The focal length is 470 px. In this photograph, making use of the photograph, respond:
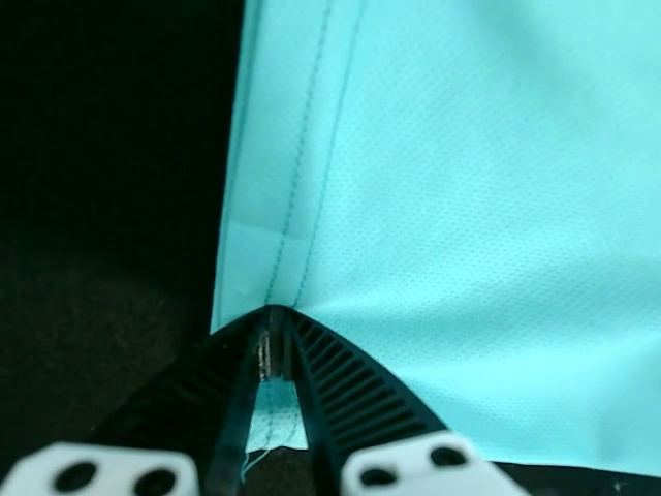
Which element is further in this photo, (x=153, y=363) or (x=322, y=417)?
(x=153, y=363)

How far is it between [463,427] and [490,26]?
0.122 metres

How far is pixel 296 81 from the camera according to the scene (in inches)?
4.63

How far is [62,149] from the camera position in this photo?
0.124m

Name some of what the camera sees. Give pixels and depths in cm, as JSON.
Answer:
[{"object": "teal shirt", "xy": [454, 207], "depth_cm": 13.3}]

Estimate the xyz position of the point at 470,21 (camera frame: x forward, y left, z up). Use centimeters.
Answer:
(12.0, -3.6, 5.8)

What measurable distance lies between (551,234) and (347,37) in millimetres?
82

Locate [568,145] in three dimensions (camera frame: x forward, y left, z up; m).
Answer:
(0.134, -0.068, 0.029)

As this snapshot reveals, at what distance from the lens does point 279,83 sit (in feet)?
0.386

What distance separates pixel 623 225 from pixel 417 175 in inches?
2.65

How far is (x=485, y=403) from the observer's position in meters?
0.155

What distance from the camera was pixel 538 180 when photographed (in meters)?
0.136

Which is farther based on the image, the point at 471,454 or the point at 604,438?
the point at 604,438

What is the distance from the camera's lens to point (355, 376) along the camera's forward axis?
0.101m

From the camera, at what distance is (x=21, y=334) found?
0.140m

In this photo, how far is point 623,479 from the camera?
0.183 meters

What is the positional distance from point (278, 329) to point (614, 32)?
0.120 meters

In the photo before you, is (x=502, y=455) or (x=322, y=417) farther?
(x=502, y=455)
